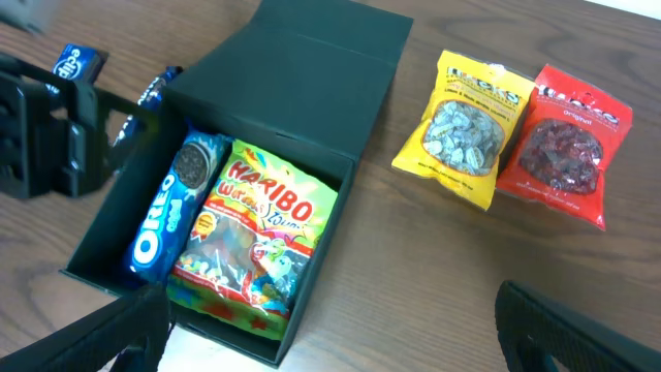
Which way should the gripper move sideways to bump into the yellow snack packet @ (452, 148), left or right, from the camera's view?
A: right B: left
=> A
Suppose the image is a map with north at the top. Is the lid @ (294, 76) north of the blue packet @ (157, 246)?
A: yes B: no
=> A
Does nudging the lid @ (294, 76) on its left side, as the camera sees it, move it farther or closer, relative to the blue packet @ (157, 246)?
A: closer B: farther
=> B
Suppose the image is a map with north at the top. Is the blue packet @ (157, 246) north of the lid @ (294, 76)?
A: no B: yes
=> A
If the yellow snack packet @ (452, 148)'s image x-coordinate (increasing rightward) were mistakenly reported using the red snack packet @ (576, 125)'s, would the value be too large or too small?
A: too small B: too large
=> B
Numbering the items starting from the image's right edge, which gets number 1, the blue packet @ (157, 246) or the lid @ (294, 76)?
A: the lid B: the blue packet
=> A
